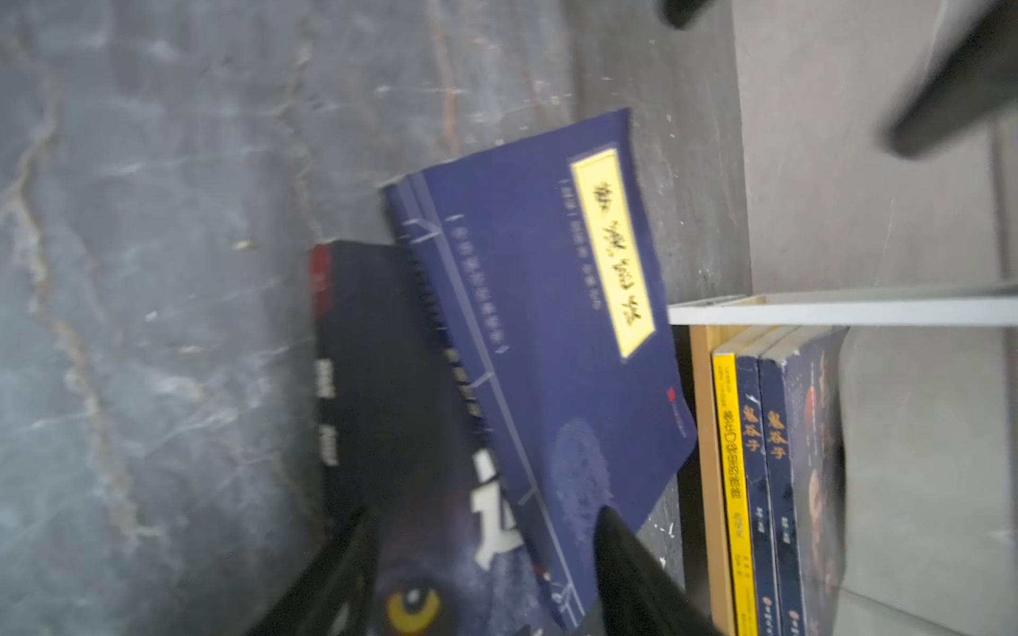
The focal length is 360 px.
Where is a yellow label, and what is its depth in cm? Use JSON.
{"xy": [595, 170], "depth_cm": 16.3}
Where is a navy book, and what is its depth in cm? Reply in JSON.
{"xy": [525, 230], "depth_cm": 13.6}
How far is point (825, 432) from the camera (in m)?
0.279
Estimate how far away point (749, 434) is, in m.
0.242
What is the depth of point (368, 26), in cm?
12.5
